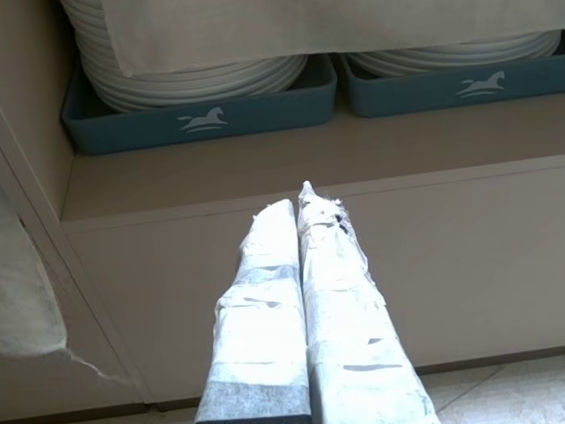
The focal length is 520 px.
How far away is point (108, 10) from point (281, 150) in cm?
17.4

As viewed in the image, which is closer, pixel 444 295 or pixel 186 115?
pixel 186 115

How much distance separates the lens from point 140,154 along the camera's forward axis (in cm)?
46.8

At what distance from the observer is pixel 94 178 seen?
451mm

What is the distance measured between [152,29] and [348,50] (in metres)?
0.157

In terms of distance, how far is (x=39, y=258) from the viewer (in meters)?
0.437

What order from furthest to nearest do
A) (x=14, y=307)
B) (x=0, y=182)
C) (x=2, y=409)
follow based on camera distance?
1. (x=2, y=409)
2. (x=14, y=307)
3. (x=0, y=182)

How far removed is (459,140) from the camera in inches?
17.43

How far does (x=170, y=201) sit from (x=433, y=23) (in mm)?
247

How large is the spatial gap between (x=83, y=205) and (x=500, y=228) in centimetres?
36.0

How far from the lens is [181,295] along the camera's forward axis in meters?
0.488

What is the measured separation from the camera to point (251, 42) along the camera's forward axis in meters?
0.423

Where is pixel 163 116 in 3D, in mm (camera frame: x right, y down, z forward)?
(-105, -83, 458)

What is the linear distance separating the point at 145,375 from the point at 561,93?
0.512 meters

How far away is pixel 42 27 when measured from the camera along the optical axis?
0.435 m

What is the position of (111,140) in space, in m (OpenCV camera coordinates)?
(-0.153, -0.064, 0.463)

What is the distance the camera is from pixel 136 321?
1.685ft

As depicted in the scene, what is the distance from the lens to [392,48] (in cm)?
44.9

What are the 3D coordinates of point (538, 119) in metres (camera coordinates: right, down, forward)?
(0.215, -0.077, 0.454)

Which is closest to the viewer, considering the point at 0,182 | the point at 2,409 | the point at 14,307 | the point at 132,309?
the point at 0,182

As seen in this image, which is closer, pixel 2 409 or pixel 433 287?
pixel 433 287

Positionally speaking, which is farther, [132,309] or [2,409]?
[2,409]

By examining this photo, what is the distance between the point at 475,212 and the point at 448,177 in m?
0.051
